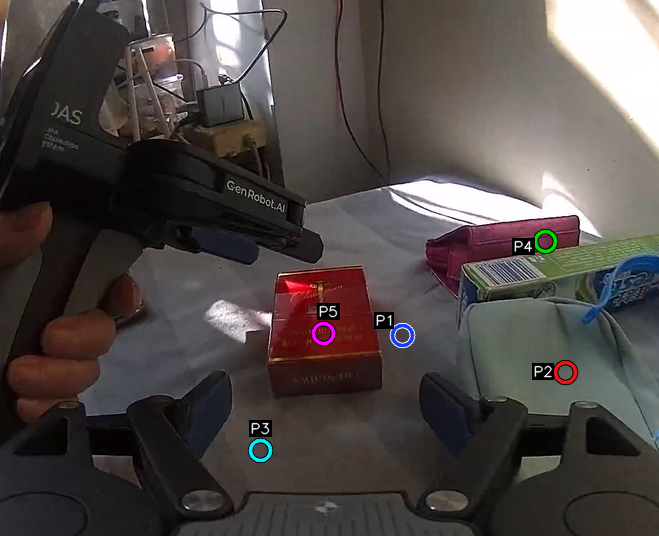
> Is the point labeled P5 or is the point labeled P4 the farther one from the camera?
The point labeled P4.
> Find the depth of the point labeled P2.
16.5 cm.
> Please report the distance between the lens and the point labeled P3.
17.5 cm.
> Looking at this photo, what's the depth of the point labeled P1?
23.6 cm.
